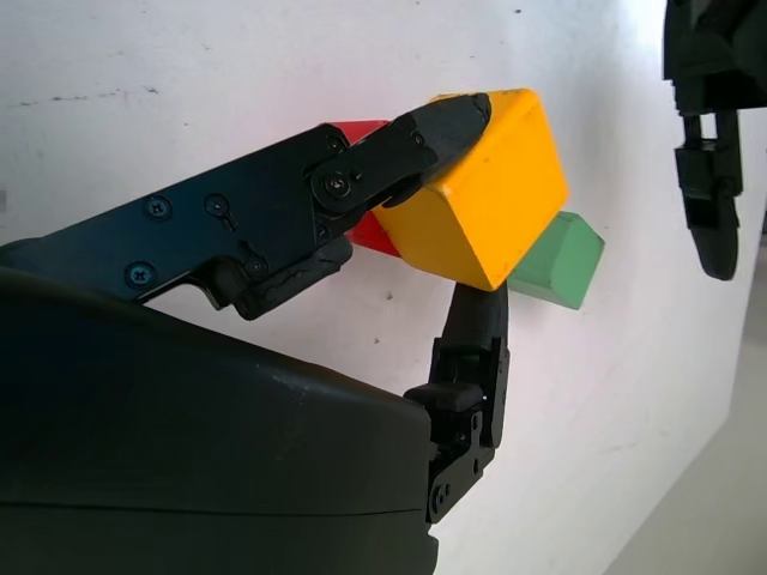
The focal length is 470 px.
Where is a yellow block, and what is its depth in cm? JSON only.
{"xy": [467, 228], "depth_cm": 13.2}
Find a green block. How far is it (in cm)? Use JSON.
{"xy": [557, 268], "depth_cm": 24.8}
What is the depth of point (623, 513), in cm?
55.4
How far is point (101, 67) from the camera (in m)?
0.15
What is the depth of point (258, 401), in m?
0.07
